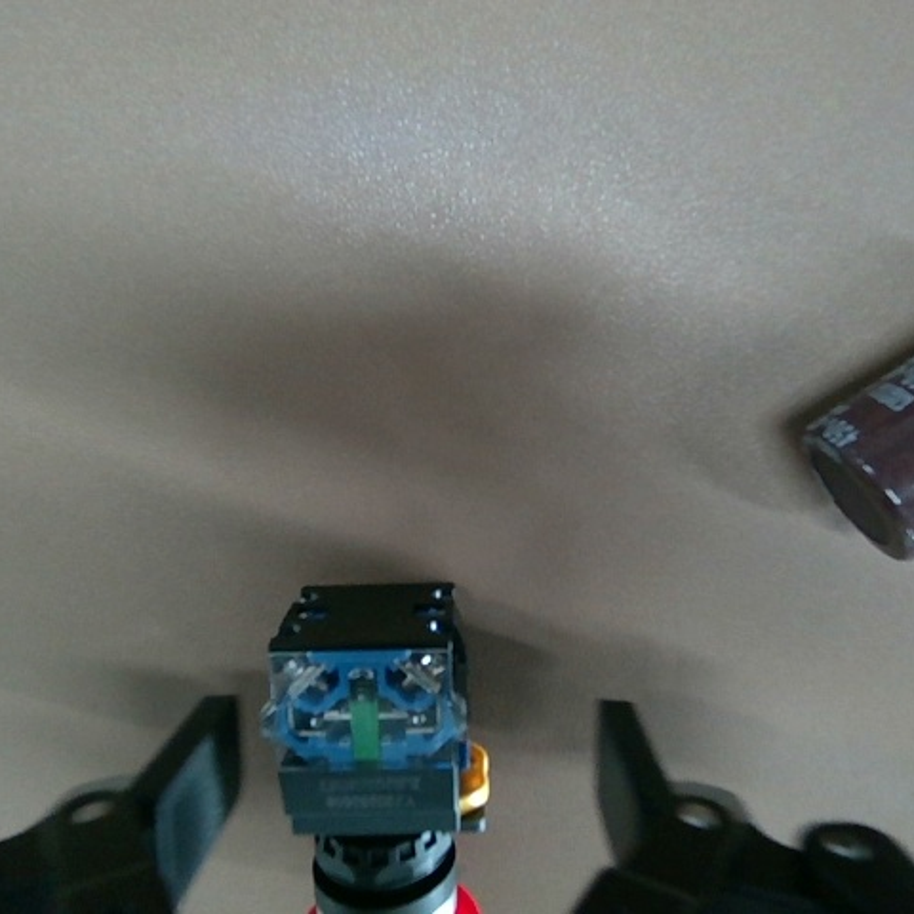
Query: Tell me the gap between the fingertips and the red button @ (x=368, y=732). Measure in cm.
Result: 3.9 cm.
